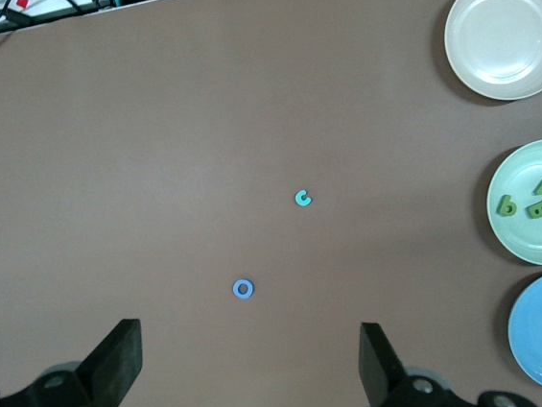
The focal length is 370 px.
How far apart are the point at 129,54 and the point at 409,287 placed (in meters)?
0.612

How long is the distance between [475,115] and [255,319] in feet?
1.620

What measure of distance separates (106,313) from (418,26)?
71.2cm

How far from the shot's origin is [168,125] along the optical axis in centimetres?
62.7

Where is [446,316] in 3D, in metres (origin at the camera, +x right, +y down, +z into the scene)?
(0.291, 0.187, 0.611)

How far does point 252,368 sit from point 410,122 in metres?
0.488

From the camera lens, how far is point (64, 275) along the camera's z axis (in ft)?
2.124

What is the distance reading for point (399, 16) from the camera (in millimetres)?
597

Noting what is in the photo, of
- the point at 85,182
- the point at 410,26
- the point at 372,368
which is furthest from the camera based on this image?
the point at 85,182

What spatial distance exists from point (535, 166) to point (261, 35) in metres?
0.493

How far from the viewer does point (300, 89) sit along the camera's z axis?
2.006ft

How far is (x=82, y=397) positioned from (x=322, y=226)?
0.532 m

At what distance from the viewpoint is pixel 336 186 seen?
61.4cm

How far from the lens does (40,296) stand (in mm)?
651

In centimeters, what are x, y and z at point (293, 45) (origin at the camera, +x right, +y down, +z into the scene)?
(3.7, -26.1, 61.0)

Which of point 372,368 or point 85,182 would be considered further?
point 85,182

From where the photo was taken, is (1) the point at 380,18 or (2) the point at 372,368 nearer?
(2) the point at 372,368

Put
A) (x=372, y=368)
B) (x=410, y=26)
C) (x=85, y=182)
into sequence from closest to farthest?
1. (x=372, y=368)
2. (x=410, y=26)
3. (x=85, y=182)

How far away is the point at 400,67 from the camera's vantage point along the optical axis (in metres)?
0.601

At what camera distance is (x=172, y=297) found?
638 mm

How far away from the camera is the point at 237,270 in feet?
2.064

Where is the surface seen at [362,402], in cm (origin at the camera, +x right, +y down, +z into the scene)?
(15.4, 33.6, 62.4)

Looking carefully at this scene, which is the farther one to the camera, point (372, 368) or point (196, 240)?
point (196, 240)
